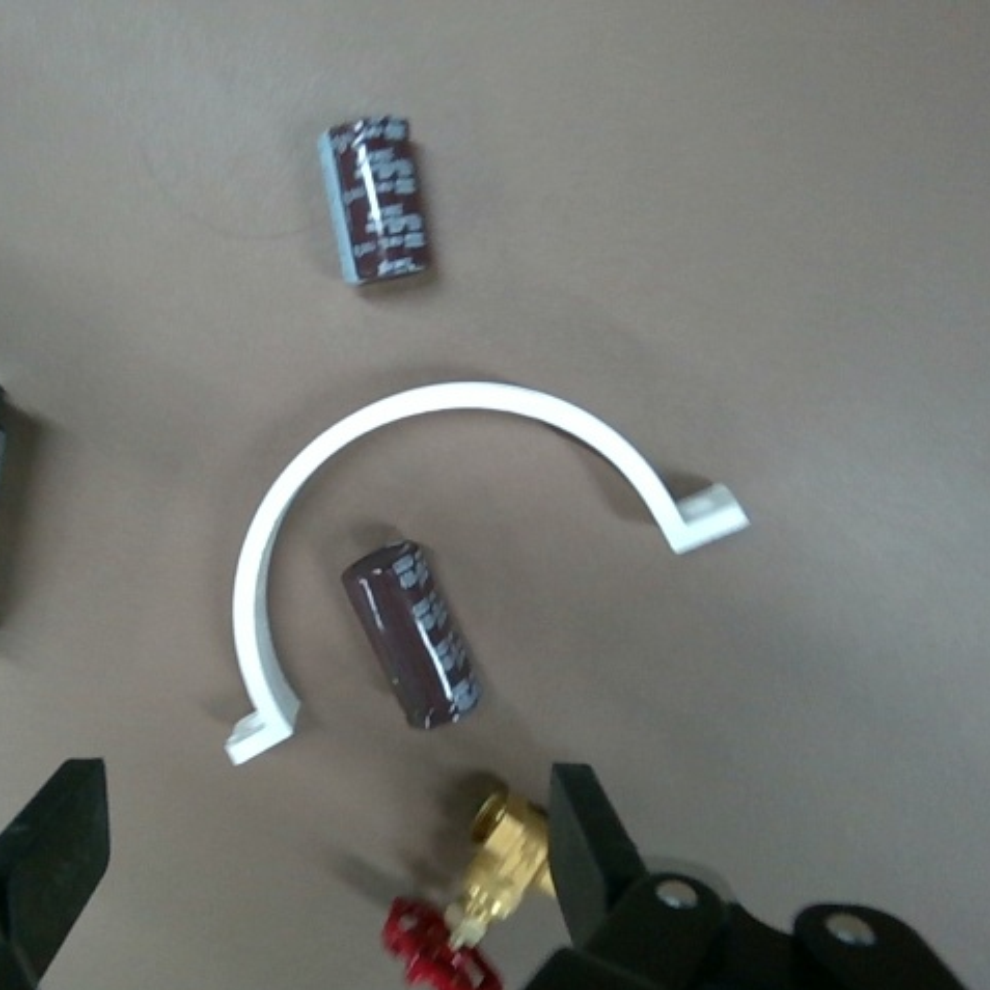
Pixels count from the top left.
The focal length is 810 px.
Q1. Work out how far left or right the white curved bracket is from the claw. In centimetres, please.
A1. right: 11

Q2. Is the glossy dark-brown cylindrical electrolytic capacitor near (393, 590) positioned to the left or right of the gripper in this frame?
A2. right

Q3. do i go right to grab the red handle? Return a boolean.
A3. True

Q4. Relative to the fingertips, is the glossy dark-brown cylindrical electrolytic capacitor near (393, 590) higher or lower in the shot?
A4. Higher

